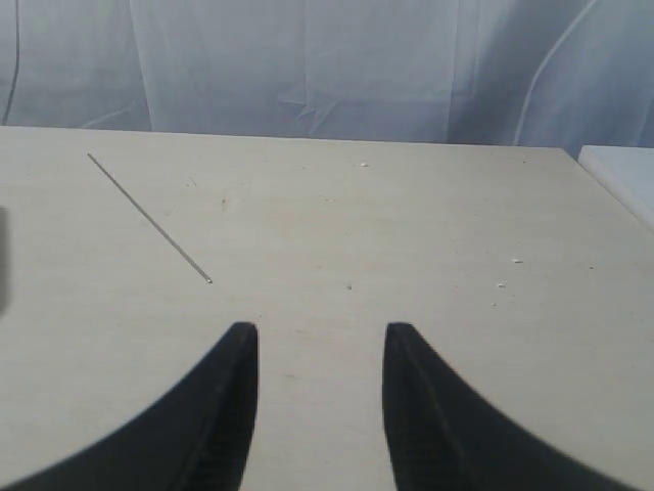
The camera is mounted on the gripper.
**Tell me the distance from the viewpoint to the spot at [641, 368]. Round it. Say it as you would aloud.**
thirty-seven centimetres

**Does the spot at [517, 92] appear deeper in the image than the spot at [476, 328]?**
yes

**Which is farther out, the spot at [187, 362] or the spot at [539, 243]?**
the spot at [539, 243]

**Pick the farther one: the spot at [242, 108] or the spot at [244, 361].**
the spot at [242, 108]

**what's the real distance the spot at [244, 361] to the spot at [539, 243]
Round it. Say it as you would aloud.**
forty-six centimetres

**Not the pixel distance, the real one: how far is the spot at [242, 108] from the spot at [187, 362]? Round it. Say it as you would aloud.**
forty-eight centimetres

